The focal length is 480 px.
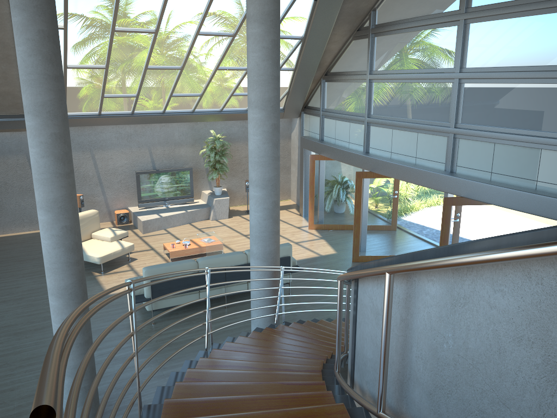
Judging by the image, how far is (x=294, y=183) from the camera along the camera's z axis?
1545 centimetres

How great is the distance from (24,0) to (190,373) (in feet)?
11.5

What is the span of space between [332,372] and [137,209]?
10.6 meters

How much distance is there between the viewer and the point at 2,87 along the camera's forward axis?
957cm

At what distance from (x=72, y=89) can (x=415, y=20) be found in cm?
700

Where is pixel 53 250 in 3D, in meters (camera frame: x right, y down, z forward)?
(-2.26, 0.42, 4.84)

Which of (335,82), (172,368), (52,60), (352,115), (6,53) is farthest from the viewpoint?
(335,82)

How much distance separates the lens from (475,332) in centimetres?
171

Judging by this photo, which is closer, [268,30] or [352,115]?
[268,30]

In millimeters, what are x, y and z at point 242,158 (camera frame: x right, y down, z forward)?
(-1089, -1555, 14745)

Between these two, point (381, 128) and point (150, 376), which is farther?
point (381, 128)

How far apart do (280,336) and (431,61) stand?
5708 mm

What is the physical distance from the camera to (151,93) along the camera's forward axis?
436 inches

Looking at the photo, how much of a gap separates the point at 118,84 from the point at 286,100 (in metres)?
4.55

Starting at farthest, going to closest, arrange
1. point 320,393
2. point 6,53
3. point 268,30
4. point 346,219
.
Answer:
1. point 346,219
2. point 6,53
3. point 268,30
4. point 320,393

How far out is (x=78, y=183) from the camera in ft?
42.0

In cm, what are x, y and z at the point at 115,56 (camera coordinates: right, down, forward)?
(-314, -294, 930)

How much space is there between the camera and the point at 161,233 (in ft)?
40.5

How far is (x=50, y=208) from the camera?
15.5 feet

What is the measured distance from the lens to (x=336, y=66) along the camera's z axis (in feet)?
37.7

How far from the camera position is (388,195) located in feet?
33.0

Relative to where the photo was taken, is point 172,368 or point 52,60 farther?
point 172,368

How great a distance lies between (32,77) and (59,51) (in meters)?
0.36
